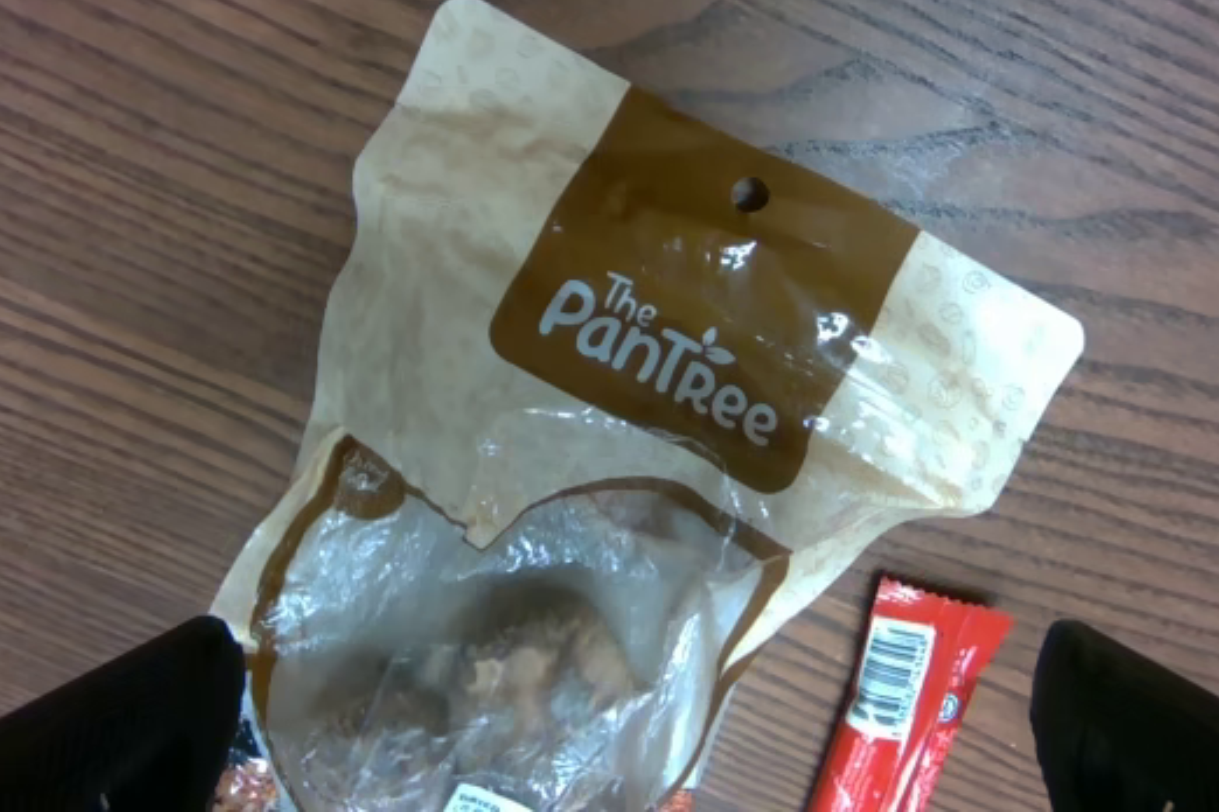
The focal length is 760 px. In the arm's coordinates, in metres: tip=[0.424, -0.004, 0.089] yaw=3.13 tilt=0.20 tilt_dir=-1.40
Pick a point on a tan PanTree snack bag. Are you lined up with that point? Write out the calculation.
Tan PanTree snack bag: at (676, 372)
Going straight down, the gripper lands at: (634, 473)
Error right in the image ≈ 0.008 m
Error up in the image ≈ 0.022 m
Image right, in the arm's axes = (cos(yaw), sin(yaw)) = (cos(3.13), sin(3.13)) = (-1.000, 0.012)
Image up, in the arm's axes = (-sin(yaw), cos(yaw)) = (-0.012, -1.000)
Move = error right × image right + error up × image up = 0.008 × (-1.000, 0.012) + 0.022 × (-0.012, -1.000) = (-0.008, -0.022) m
Goal = tip + move = (0.424, -0.004) + (-0.008, -0.022) = (0.416, -0.026) m
Length of the move = √((-0.008)² + (-0.022)²) = 0.023 m
Lined up (within 0.02 m)? 0.023 ≥ 0.02, so no
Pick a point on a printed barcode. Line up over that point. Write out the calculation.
Printed barcode: at (897, 649)
Going straight down, the gripper lands at: (634, 473)
Error right in the image ≈ 0.066 m
Error up in the image ≈ -0.052 m
Image right, in the arm's axes = (cos(yaw), sin(yaw)) = (cos(3.13), sin(3.13)) = (-1.000, 0.012)
Image up, in the arm's axes = (-sin(yaw), cos(yaw)) = (-0.012, -1.000)
Move = error right × image right + error up × image up = 0.066 × (-1.000, 0.012) + (-0.052) × (-0.012, -1.000) = (-0.065, 0.053) m
Goal = tip + move = (0.424, -0.004) + (-0.065, 0.053) = (0.359, 0.049) m
Length of the move = √((-0.065)² + 0.053²) = 0.084 m
Lined up before moving (within 0.02 m)? 0.084 ≥ 0.02, so no
